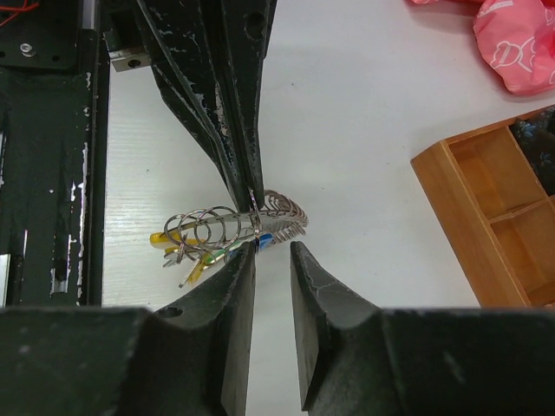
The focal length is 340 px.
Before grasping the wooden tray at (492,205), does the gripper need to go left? nope
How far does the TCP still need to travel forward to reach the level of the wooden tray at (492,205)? about 14.9 centimetres
